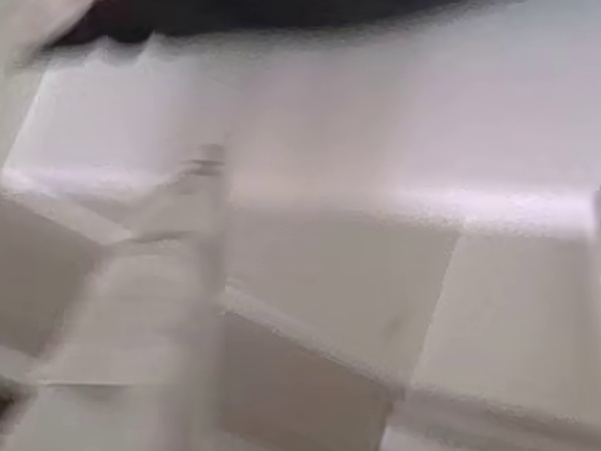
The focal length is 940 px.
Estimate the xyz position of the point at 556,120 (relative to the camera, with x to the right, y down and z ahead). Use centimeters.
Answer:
(8.7, -3.5, 31.7)

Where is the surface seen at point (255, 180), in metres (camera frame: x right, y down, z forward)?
(-0.019, -0.020, 0.424)

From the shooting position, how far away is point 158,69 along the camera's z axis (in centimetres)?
51.5

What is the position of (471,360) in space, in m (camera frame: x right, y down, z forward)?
(0.159, 0.125, 0.858)

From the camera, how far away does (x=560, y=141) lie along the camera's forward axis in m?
0.313

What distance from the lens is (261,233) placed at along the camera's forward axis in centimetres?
75.2

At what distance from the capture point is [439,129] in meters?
0.356

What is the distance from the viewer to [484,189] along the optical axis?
1.084 ft

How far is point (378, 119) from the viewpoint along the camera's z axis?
38.2 centimetres

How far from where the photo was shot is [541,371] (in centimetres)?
80.8

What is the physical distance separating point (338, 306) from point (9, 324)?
11.73 inches

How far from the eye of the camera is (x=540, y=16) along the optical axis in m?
0.338

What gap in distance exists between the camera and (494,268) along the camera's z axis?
0.875 meters

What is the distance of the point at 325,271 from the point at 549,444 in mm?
237
